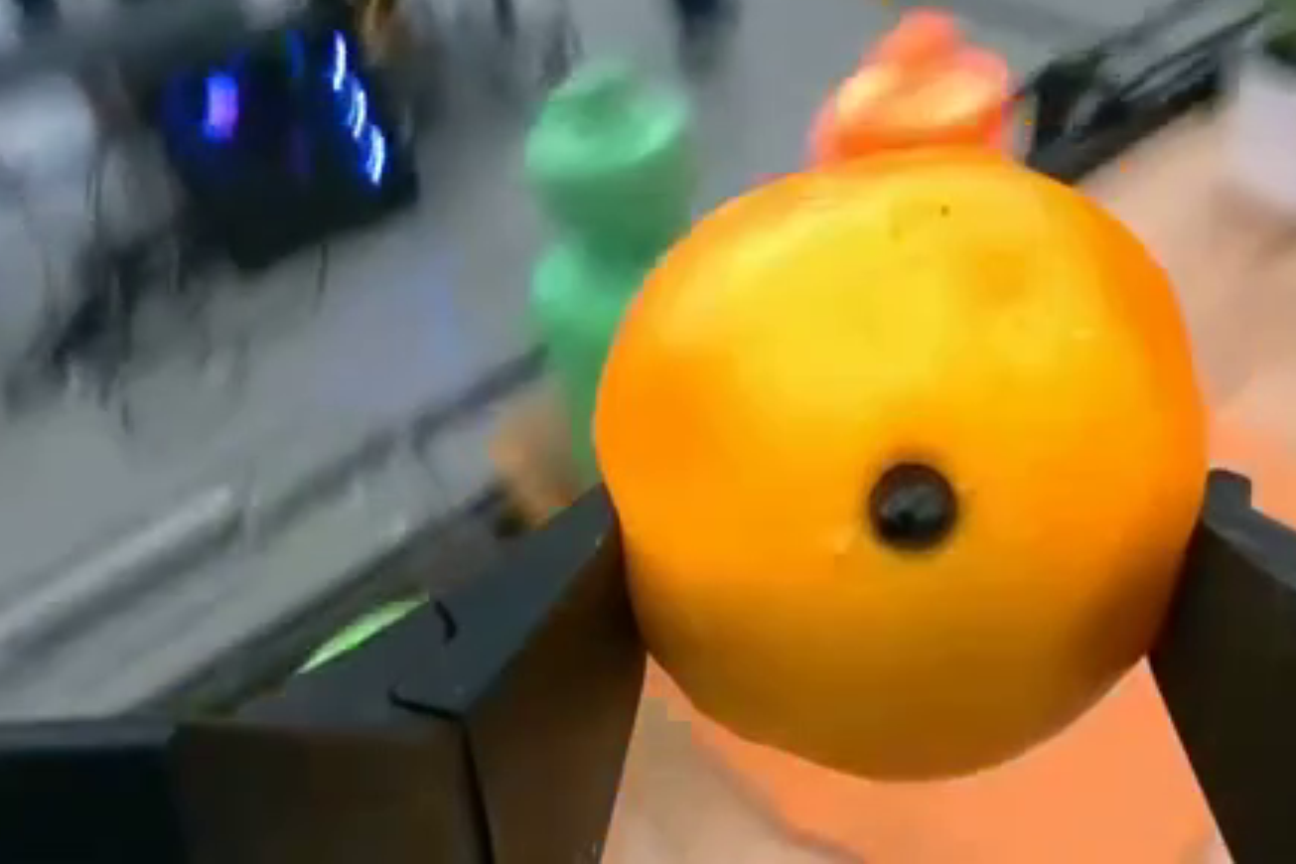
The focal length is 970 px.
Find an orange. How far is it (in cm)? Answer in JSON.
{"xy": [901, 406], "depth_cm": 7.9}
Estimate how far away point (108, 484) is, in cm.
173.2
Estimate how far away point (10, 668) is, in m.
1.44
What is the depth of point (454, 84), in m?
2.64
